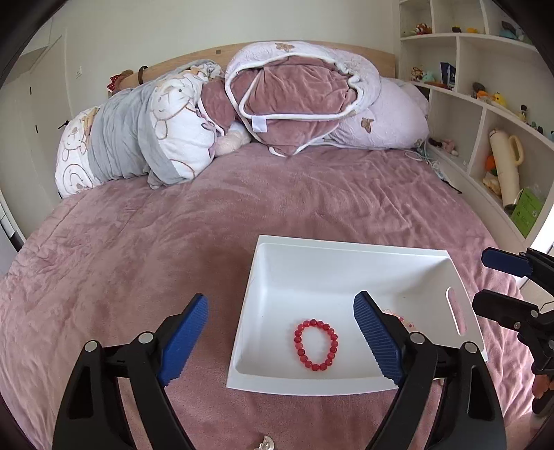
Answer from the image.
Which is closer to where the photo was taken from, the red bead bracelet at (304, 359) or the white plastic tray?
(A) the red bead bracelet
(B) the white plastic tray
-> (A)
